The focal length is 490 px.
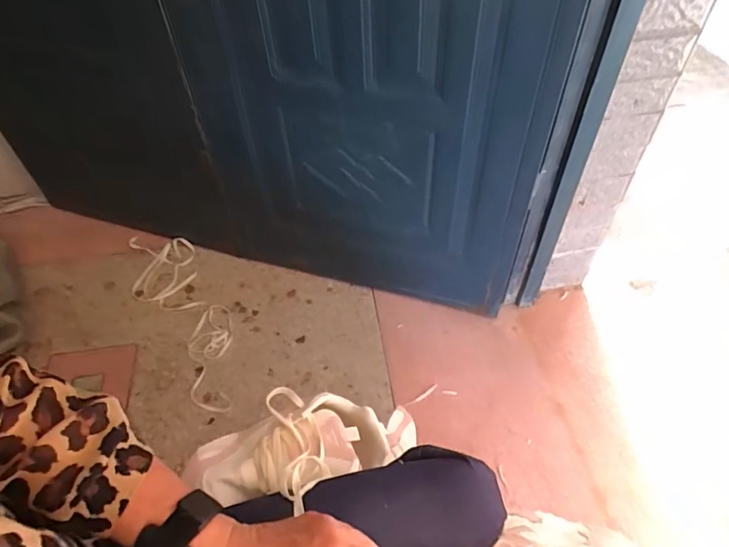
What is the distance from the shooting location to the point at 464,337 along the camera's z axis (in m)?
1.084

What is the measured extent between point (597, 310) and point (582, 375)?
0.183 m

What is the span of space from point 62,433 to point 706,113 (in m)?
2.333

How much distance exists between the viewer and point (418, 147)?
84.3 cm

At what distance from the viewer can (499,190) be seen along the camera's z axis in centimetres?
88.0

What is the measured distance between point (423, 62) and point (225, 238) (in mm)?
733

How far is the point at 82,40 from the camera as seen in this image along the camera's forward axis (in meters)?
0.907

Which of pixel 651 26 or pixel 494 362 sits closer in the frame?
pixel 651 26

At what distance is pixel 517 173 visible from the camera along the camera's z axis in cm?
84.9

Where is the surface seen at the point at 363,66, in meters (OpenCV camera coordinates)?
(-0.002, -0.321, 0.770)

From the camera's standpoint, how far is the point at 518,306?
1.146 metres

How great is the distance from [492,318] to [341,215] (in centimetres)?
41.1

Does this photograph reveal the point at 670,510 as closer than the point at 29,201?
Yes

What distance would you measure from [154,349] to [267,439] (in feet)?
2.142

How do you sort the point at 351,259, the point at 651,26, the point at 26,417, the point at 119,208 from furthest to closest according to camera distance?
the point at 119,208 → the point at 351,259 → the point at 651,26 → the point at 26,417

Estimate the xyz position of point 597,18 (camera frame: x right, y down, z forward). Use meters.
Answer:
(0.312, -0.340, 0.660)

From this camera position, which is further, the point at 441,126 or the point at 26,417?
the point at 441,126

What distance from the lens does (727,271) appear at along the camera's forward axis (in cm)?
125.5

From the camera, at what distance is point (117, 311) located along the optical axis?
1.161 m

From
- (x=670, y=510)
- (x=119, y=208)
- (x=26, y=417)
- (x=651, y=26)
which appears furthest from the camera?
(x=119, y=208)

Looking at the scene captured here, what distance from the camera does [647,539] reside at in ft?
2.932

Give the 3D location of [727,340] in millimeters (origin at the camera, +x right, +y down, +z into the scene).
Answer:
(838, 154, 1140)

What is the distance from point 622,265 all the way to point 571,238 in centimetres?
34.5
